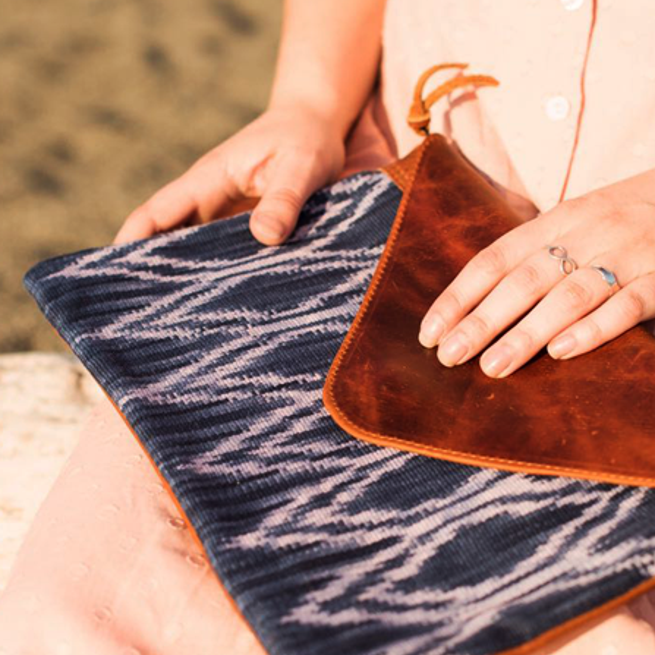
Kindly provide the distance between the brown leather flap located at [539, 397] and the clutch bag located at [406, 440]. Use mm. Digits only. 61
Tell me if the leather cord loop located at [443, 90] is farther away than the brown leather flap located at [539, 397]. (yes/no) yes
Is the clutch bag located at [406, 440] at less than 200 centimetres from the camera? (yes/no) yes
